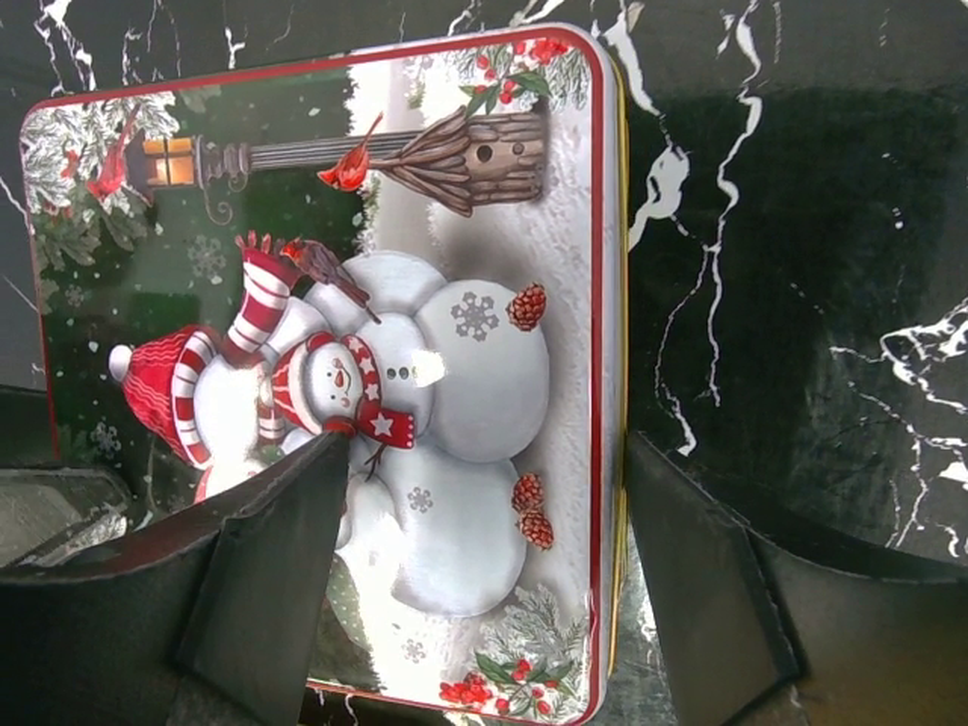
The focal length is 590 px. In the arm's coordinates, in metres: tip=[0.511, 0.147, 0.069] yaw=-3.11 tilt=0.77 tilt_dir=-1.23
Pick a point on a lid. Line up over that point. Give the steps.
Lid: at (456, 348)
Going straight down, the gripper lands at: (483, 446)
Error right in the image ≈ -0.003 m
Error up in the image ≈ 0.026 m
Image right, in the arm's axes = (cos(yaw), sin(yaw)) = (cos(-3.11), sin(-3.11)) = (-1.000, -0.032)
Image up, in the arm's axes = (-sin(yaw), cos(yaw)) = (0.032, -1.000)
Move = error right · image right + error up · image up = -0.003 · (-1.000, -0.032) + 0.026 · (0.032, -1.000) = (0.004, -0.026) m
New position = tip + move = (0.511, 0.147) + (0.004, -0.026) = (0.515, 0.121) m
Distance to move = √(0.004² + (-0.026)²) = 0.026 m
Already lined up (within 0.02 m)? 0.026 ≥ 0.02, so no
